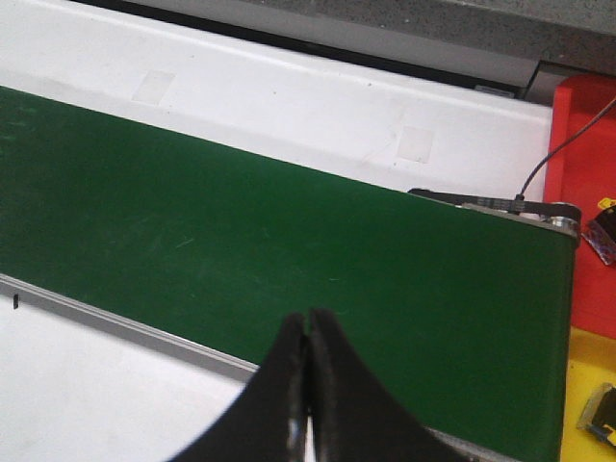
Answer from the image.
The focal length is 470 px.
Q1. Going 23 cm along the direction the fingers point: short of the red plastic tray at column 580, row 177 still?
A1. Yes.

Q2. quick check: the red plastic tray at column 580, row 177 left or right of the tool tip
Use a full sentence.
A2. Relative to my fingers, the red plastic tray at column 580, row 177 is on my right.

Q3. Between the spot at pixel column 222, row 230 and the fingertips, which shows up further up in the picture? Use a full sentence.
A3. In the picture, the spot at pixel column 222, row 230 appears further up.

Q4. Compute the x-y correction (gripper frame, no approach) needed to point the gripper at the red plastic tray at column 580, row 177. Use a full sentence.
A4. The alignment correction needed for the red plastic tray at column 580, row 177 in the tool frame is 23.7 cm to the right and 4.2 cm down.

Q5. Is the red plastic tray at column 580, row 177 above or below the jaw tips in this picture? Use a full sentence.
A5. In the picture, the red plastic tray at column 580, row 177 is above the jaw tips.

